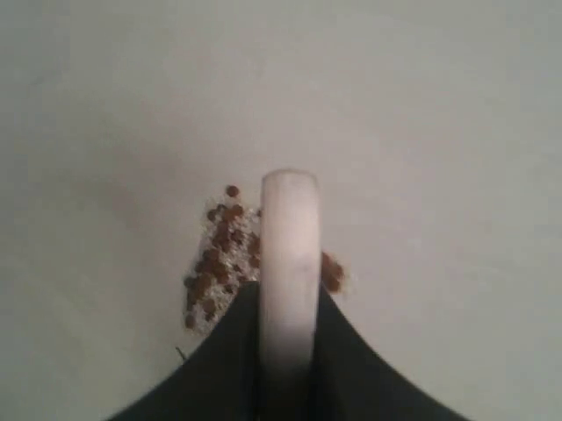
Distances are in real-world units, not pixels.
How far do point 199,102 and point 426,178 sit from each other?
0.580ft

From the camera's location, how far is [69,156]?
1.265 feet

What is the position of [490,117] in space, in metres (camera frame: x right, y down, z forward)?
(0.109, -0.040, 0.227)

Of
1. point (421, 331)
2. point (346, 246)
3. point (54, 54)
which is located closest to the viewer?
point (421, 331)

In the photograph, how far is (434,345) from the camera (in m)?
0.22

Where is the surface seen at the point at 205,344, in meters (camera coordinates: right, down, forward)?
(-0.015, 0.030, 0.085)

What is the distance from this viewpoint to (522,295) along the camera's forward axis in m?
0.20

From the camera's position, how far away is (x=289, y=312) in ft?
0.27

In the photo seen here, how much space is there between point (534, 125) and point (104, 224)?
0.30 meters

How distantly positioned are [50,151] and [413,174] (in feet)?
1.07

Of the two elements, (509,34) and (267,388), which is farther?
(509,34)

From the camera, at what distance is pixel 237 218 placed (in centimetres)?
28.9

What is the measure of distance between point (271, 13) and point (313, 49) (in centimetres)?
4.8

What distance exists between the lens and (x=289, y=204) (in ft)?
0.26

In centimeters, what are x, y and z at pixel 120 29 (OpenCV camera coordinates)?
(-14.0, -14.5, 38.5)

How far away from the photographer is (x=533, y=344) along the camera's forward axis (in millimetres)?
198

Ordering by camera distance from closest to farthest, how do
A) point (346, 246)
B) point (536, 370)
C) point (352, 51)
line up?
1. point (536, 370)
2. point (346, 246)
3. point (352, 51)

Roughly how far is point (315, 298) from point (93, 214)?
1.035 ft

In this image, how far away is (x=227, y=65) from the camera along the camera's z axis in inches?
12.56

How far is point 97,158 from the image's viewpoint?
1.209 feet

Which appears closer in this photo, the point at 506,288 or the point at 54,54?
the point at 506,288

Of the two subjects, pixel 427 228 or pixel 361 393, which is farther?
pixel 427 228

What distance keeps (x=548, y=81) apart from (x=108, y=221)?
0.31 meters
